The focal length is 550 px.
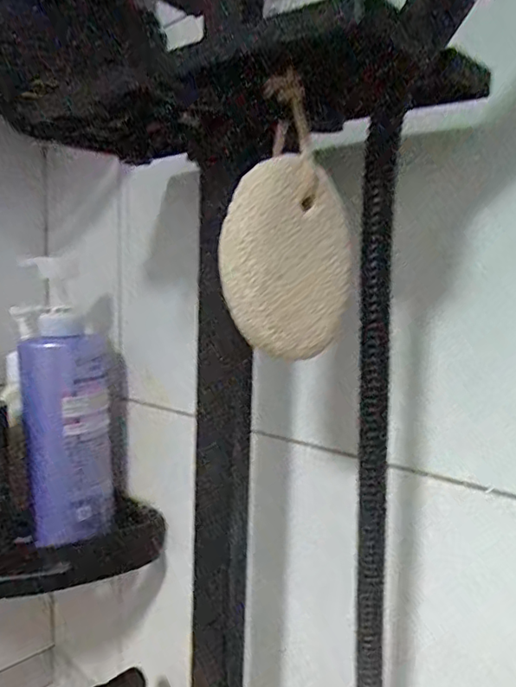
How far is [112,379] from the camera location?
46.7 centimetres

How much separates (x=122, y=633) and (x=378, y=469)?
379 millimetres

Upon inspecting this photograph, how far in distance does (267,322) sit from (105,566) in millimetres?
289

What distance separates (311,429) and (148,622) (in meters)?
0.273

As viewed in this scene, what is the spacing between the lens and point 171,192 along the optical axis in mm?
438

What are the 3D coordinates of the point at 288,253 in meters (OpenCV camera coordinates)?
(0.013, -0.037, 0.227)

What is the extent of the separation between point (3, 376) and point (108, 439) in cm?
13.6

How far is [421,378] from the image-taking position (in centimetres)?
29.8

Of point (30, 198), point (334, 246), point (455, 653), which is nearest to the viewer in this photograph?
point (334, 246)

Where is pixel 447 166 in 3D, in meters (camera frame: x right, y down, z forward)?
(0.094, -0.088, 0.274)

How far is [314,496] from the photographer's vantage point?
0.374 meters

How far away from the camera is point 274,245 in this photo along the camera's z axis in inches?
8.78

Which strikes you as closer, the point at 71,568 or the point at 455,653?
the point at 455,653

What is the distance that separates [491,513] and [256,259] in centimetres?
17.9

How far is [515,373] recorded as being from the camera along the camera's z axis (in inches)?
11.19

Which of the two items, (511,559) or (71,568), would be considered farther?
(71,568)

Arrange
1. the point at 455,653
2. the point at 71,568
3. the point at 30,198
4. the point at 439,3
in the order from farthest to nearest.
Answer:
the point at 30,198 > the point at 71,568 > the point at 455,653 > the point at 439,3

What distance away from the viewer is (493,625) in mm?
288

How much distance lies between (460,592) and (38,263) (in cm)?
39.6

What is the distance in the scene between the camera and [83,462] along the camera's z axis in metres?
0.453

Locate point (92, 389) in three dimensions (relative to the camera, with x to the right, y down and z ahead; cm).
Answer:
(-13.4, 3.8, 44.9)

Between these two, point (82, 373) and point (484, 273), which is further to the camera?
point (82, 373)

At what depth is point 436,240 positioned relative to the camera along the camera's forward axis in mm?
280
